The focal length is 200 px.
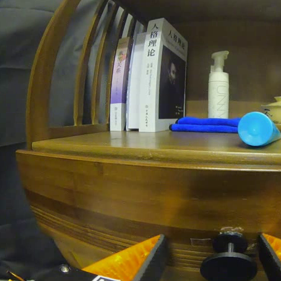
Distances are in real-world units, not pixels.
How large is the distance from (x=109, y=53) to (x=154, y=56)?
0.384 ft

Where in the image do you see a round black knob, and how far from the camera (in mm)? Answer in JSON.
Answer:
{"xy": [229, 263], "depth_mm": 91}

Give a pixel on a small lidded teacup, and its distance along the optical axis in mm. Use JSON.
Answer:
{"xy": [280, 110], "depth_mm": 299}

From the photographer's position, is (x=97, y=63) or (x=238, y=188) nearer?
(x=238, y=188)

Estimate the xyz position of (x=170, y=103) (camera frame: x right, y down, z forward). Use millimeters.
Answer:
(59, -88, 399)

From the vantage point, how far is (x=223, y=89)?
360 millimetres

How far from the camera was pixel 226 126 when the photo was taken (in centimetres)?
31.5

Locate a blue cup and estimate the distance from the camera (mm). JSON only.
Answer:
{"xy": [257, 129], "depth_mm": 145}

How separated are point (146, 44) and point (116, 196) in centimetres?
32.3

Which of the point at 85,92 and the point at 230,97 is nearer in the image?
the point at 85,92

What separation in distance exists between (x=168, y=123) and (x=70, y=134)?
19.5cm

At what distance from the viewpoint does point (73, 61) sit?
88.7 centimetres

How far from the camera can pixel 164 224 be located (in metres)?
0.146

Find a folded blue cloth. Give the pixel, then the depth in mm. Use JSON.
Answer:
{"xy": [205, 122], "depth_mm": 339}

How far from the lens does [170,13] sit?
0.435 metres

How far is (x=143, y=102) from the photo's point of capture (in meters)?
0.356

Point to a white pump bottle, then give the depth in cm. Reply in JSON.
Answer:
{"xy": [218, 86], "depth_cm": 36.2}

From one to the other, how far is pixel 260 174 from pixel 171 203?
7.0cm

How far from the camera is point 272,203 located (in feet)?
0.355

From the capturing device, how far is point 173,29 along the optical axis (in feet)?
1.222

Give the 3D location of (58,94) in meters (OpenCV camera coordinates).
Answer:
(-0.404, -0.241, 0.854)

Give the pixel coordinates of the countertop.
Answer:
[208, 147]

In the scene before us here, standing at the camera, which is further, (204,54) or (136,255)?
(204,54)
